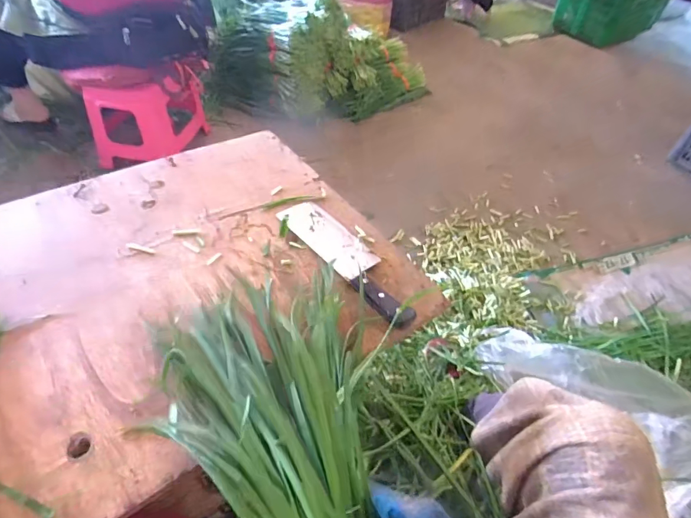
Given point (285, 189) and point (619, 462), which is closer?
point (619, 462)

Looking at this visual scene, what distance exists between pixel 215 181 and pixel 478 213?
921 mm

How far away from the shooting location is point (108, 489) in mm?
386

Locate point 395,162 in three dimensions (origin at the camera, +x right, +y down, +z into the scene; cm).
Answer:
(21.2, -41.4, 177.2)

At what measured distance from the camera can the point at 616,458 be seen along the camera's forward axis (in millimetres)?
416

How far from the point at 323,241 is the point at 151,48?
0.954m

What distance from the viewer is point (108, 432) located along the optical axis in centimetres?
41.7

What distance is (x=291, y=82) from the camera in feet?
5.179

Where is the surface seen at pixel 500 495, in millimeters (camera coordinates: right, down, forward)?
(211, 322, 558)

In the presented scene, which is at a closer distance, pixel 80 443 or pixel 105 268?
pixel 80 443

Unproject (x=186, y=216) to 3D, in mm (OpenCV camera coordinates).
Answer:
(-244, -66, 636)

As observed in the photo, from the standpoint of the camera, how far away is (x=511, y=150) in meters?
1.693

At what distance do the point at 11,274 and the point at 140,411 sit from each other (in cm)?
28.3

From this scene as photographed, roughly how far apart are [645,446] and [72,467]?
58.2 cm

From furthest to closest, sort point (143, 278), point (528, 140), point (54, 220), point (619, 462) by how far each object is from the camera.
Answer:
point (528, 140) → point (54, 220) → point (143, 278) → point (619, 462)

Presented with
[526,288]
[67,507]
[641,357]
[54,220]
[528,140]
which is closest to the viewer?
[67,507]

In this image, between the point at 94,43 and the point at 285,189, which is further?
the point at 94,43

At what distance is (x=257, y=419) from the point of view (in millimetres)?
399

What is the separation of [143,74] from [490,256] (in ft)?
3.778

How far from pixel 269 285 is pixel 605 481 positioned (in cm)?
42.8

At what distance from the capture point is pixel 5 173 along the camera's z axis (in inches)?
53.06

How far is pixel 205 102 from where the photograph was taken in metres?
1.752

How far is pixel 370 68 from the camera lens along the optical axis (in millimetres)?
1740
